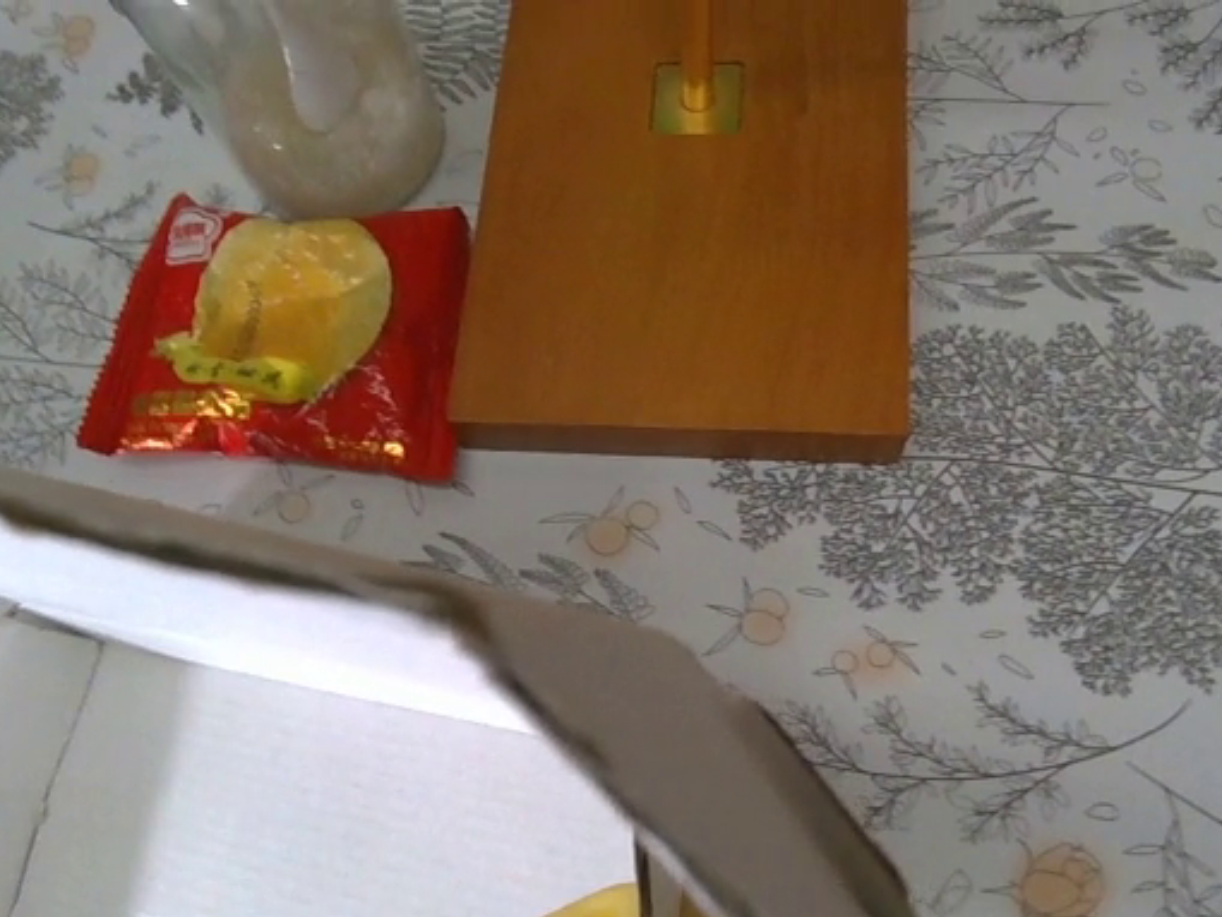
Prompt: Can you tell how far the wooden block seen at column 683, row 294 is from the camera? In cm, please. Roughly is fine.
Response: ~25 centimetres.

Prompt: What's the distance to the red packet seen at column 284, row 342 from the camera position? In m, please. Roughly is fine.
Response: ~0.26 metres.

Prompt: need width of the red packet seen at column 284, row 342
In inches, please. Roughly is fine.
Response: ~3 inches.

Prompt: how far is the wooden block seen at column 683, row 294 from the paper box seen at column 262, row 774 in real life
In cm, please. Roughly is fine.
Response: ~17 centimetres.

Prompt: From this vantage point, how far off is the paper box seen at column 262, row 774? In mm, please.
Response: ~238 millimetres.

